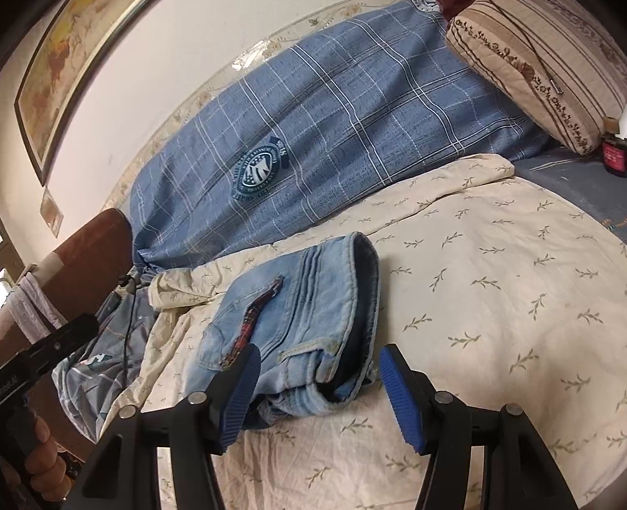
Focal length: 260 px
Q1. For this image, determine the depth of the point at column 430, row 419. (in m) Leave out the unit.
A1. 0.060

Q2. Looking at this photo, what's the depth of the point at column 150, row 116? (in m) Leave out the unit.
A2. 0.779

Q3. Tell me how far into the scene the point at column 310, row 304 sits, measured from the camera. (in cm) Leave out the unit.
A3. 23.1

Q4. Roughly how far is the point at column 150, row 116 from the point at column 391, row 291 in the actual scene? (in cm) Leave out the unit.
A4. 111.1

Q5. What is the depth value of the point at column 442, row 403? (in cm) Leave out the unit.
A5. 6.4

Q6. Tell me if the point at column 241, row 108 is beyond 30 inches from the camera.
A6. No

